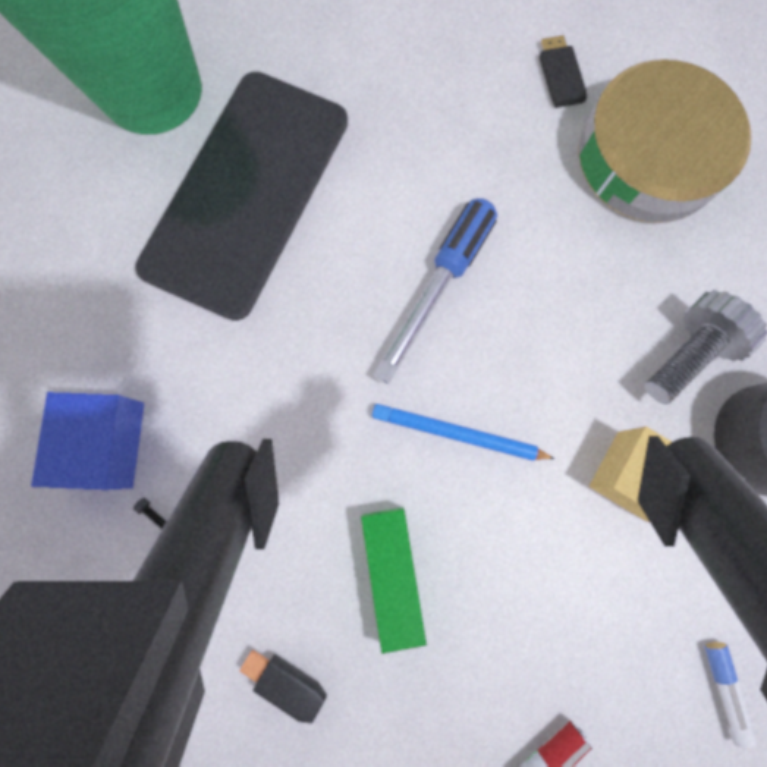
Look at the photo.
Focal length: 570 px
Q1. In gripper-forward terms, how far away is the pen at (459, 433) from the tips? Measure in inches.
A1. I'd say 6.3in.

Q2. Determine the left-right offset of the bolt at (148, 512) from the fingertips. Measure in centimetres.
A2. Around 13.8cm to the left.

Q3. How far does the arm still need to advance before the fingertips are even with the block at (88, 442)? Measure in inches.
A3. Looks like 5.3in.

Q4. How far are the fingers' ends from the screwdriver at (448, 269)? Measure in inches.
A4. That's about 8.0in.

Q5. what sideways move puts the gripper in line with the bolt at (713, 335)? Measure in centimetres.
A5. Roughly 14.6cm to the right.

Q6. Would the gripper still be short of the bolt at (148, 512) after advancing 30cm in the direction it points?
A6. no

